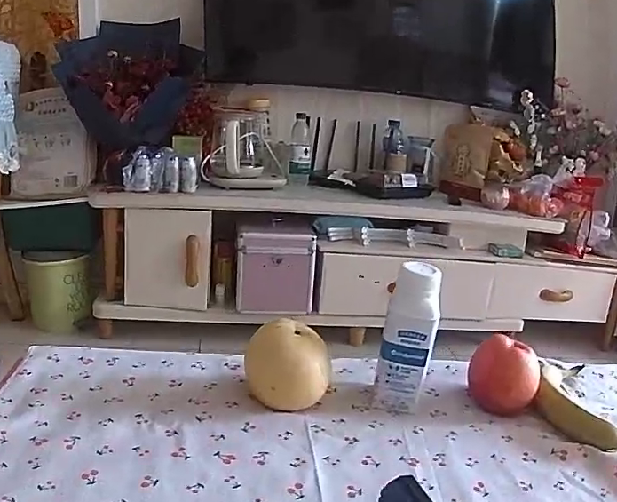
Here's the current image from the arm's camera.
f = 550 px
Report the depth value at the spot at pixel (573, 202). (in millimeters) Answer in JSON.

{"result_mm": 1653}

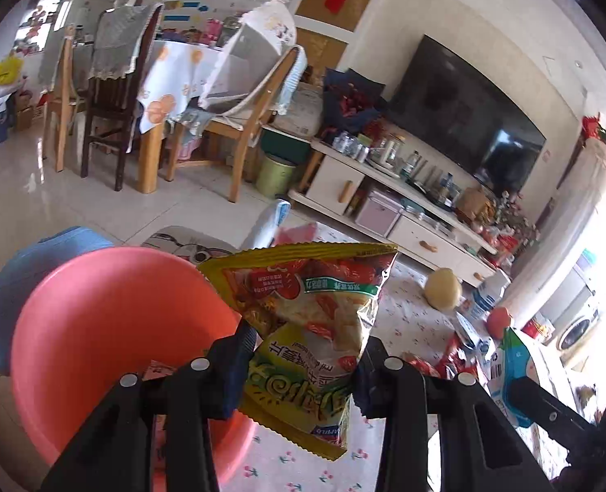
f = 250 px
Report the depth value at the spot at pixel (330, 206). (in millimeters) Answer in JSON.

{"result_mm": 1445}

